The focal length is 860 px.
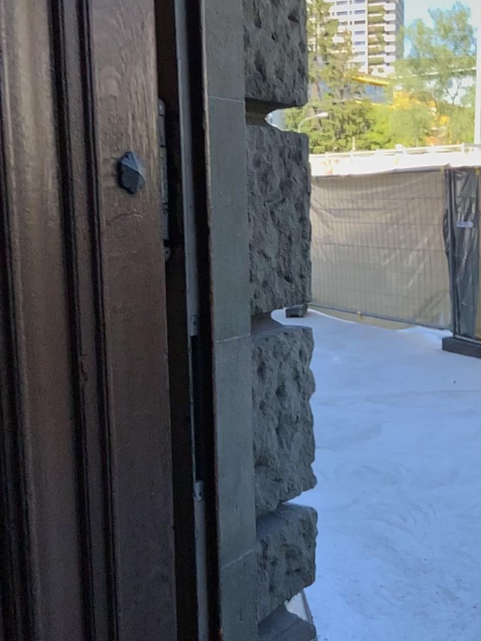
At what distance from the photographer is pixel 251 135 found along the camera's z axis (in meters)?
2.04

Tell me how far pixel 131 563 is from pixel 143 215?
54 cm

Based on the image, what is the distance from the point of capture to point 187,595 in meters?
1.51

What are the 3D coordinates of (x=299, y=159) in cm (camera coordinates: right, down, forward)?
(15, -41, 220)

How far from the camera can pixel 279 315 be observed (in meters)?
2.14

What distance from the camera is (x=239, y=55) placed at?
195cm

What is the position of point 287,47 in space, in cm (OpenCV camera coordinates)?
(11, -65, 205)

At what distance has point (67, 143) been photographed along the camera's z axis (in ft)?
3.90

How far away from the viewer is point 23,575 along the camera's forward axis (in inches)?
44.6

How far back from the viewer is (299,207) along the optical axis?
2196 mm

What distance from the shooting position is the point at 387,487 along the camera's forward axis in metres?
4.65

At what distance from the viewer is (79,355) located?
48.6 inches

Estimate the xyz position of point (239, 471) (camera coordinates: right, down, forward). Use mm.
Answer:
(-2, 336, 1910)

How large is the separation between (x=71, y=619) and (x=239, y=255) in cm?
93

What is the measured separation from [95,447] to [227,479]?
628mm
